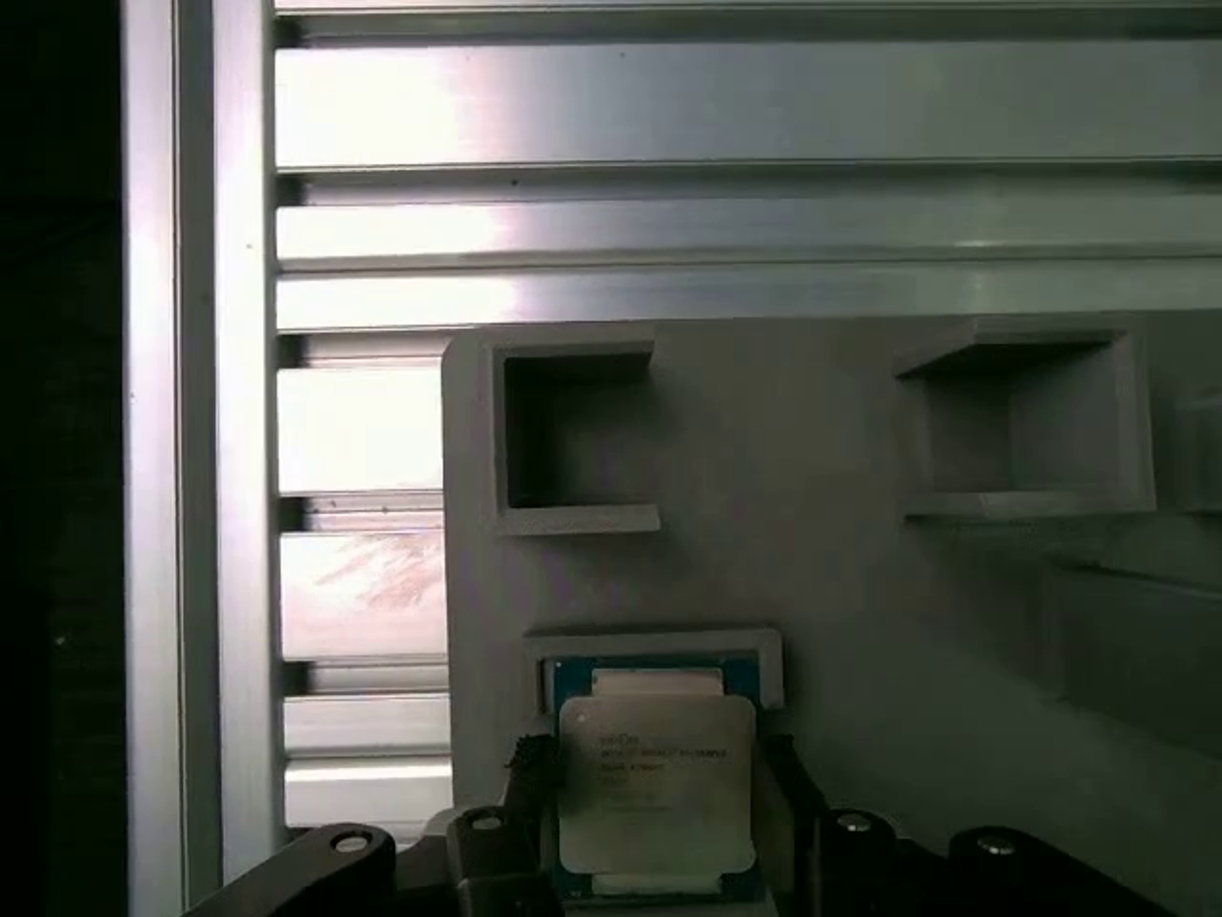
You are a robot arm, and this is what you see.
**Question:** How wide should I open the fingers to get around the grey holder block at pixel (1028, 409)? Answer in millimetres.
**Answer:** 49

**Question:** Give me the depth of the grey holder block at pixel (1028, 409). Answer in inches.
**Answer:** 6.7

